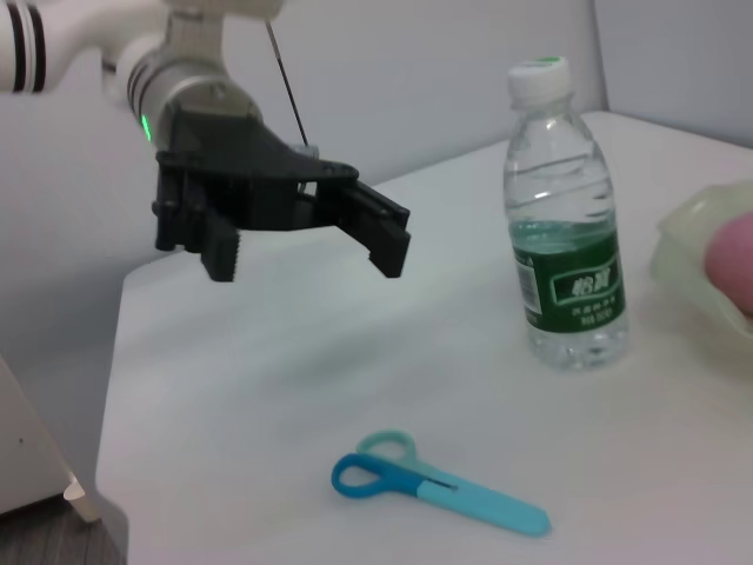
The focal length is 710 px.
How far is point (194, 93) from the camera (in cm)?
38.0
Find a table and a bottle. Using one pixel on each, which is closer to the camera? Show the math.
Table: pixel (388, 371), depth ≈ 47.8 cm
Bottle: pixel (566, 225), depth ≈ 38.3 cm
Depths: 38.3 < 47.8
Closer: bottle
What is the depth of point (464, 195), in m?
0.74
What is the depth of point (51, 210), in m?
0.74
